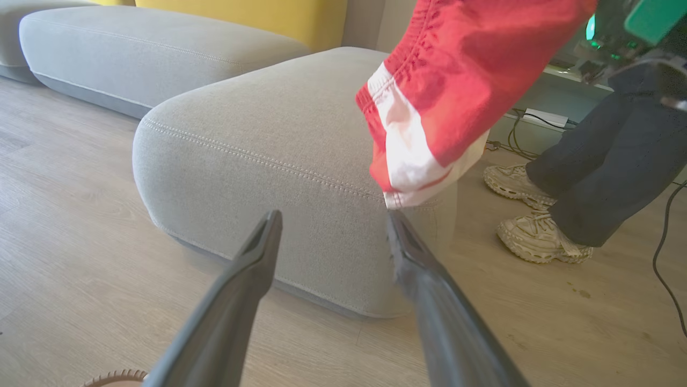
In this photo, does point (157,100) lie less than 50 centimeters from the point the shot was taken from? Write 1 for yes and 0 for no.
0
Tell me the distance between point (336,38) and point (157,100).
Approx. 0.836 meters
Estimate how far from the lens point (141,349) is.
Approx. 0.451 meters
